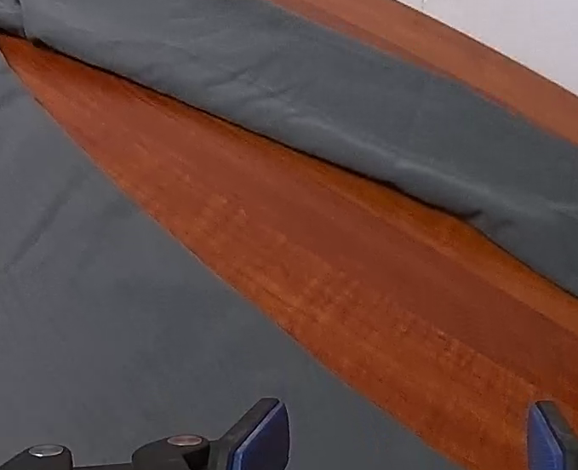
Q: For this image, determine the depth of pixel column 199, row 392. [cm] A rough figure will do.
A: 33 centimeters
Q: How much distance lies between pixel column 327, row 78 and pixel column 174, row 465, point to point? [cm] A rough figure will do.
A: 49 centimeters
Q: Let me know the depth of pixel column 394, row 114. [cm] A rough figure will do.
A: 53 centimeters
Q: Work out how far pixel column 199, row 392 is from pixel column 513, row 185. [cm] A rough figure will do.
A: 31 centimeters
